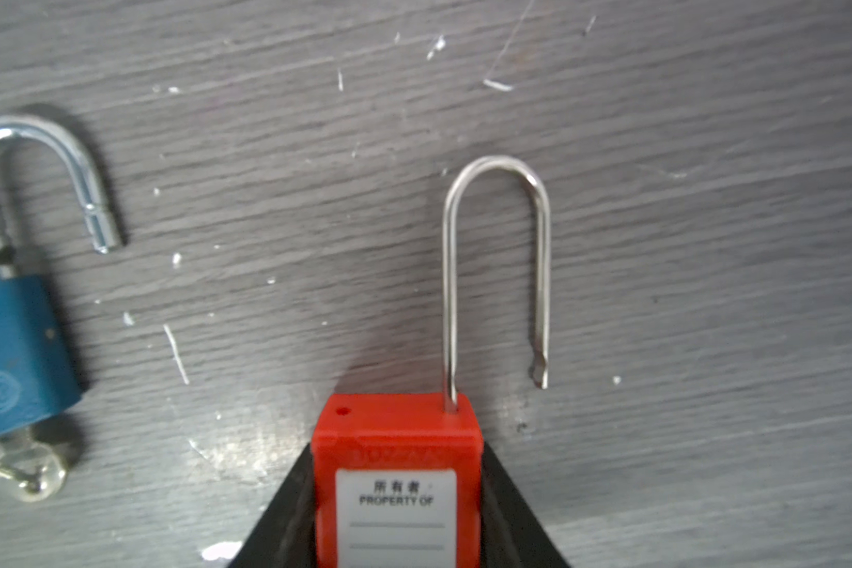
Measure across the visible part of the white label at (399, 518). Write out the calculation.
Actual span ≈ 2.6 cm
Edges: (337, 518), (456, 518)
Apparent span = 456 - 337 = 119 px
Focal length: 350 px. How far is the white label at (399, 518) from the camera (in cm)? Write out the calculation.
Depth = focal length * actual span / apparent span = 350 * 2.6 / 119 = 7.6 cm
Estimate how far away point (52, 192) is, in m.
0.093
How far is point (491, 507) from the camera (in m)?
0.074
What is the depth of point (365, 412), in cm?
8.7
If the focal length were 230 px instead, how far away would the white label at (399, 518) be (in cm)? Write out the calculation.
Depth = focal length * actual span / apparent span = 230 * 2.6 / 119 = 5.0 cm
